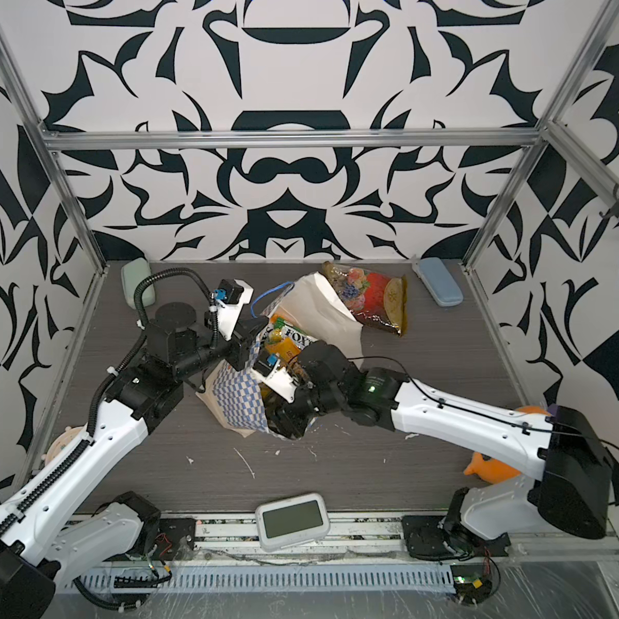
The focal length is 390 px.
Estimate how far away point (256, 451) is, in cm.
86.3
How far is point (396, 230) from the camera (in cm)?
120.0
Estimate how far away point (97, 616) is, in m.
0.68
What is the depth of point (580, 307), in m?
0.85
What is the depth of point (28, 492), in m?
0.42
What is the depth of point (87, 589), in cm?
70.3
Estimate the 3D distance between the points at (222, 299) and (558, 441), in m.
0.48
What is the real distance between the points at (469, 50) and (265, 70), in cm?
43.1
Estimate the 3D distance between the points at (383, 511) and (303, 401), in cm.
34.2
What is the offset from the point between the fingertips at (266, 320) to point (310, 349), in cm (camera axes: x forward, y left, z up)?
-9.4, -7.0, -4.2
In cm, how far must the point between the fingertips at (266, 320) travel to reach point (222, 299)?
13.7
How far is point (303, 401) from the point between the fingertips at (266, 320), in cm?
15.6
